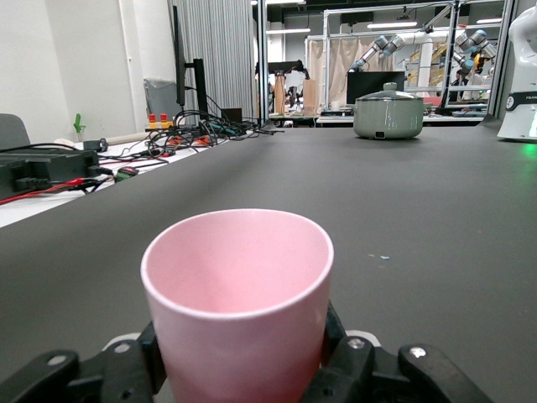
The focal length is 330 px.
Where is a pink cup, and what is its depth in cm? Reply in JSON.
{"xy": [236, 280], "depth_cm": 15.1}
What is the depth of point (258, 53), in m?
1.74
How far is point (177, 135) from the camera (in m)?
1.28
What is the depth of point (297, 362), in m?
0.10
